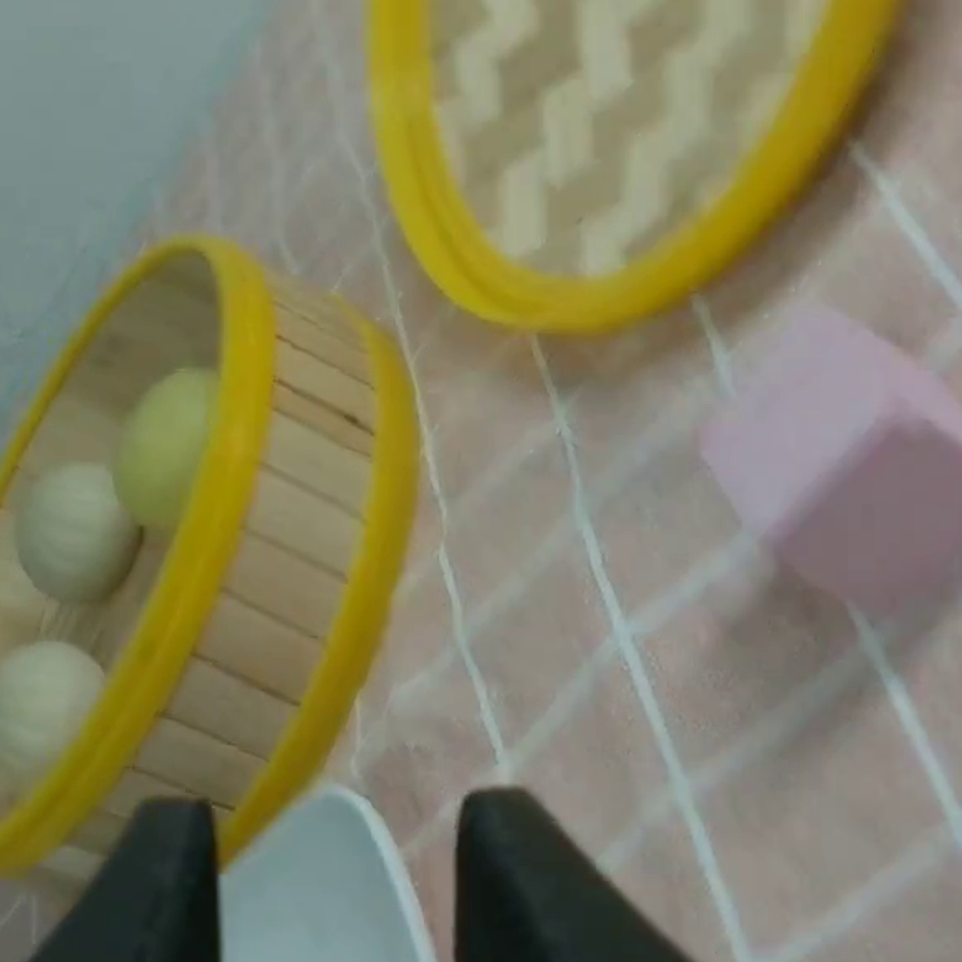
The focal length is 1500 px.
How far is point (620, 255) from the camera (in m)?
0.39
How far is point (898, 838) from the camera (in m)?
0.26
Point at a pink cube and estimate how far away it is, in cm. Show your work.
Pixel: (868, 479)
Endpoints: (787, 564), (930, 373)
Size in the image = √((930 − 787)² + (564 − 373)²) = 239 px
True size ≈ 4.3 cm
Distance from the camera = focal length × true size ÷ size in the image = 1500 × 4.3 ÷ 239 = 27.0 cm
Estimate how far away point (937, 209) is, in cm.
30.1
